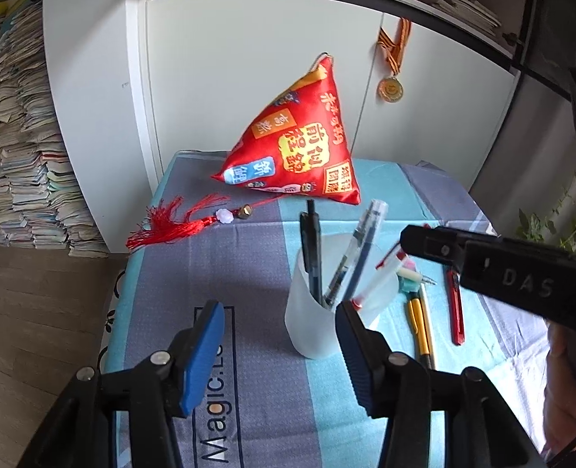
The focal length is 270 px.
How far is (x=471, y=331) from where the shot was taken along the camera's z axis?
25.2 cm

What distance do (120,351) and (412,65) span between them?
2.574 ft

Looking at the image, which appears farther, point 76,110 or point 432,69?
point 432,69

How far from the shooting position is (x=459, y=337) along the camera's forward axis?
0.797 ft

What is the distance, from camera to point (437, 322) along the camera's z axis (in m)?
0.261

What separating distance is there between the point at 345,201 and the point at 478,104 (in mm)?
651

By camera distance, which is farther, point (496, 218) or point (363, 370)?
point (496, 218)

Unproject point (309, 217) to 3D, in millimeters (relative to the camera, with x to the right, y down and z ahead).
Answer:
(14, -11, 171)

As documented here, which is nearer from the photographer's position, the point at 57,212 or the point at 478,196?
the point at 57,212

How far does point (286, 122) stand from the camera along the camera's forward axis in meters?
0.292

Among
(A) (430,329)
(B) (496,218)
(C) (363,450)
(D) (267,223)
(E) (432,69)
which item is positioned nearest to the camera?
(C) (363,450)

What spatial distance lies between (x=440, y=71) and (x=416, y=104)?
0.127 m

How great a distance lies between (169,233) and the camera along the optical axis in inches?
11.68

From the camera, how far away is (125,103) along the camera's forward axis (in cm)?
45.8

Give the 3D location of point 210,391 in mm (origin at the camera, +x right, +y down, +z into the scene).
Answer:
(-65, 132, 190)

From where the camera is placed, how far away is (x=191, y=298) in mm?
250

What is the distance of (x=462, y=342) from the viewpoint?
0.240 m

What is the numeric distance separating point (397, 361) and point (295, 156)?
265 millimetres

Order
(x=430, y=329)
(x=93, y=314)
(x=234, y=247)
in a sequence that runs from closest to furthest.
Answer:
(x=430, y=329)
(x=234, y=247)
(x=93, y=314)

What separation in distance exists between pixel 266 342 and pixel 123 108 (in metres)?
0.566

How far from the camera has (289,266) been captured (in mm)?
295

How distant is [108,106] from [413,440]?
683 mm

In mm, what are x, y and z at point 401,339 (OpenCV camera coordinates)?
(119, 109, 245)
